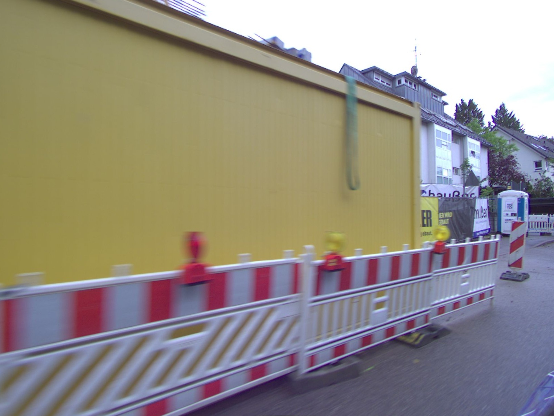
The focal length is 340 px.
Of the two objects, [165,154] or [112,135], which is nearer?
[112,135]

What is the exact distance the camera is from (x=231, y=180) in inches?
110

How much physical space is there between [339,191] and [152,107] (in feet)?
6.62

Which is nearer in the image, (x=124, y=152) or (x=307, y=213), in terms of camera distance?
(x=124, y=152)

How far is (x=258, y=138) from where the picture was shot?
297 centimetres

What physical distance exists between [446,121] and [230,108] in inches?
1216

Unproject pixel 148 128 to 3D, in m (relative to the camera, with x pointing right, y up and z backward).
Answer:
(-0.89, 0.53, -2.39)

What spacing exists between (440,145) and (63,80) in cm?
2918

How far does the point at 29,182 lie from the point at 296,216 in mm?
2030

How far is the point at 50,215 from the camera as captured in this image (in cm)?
202

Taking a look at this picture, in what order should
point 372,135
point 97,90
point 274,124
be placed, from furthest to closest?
point 372,135 → point 274,124 → point 97,90

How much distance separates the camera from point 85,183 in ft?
7.00

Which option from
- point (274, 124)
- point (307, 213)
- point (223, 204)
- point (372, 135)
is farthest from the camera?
point (372, 135)

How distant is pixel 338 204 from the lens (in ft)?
11.8

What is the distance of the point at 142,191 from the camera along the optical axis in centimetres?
235

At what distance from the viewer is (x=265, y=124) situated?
9.87 feet

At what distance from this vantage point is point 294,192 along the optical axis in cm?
323

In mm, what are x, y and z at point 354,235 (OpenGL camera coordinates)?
(854, -289, -3759)

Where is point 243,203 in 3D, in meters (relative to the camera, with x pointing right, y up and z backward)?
(-0.28, 0.04, -2.87)

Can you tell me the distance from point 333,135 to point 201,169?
1566 millimetres

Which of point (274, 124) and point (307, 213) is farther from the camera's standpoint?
point (307, 213)

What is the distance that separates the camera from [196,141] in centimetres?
261

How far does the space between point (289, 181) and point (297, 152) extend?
0.93 feet
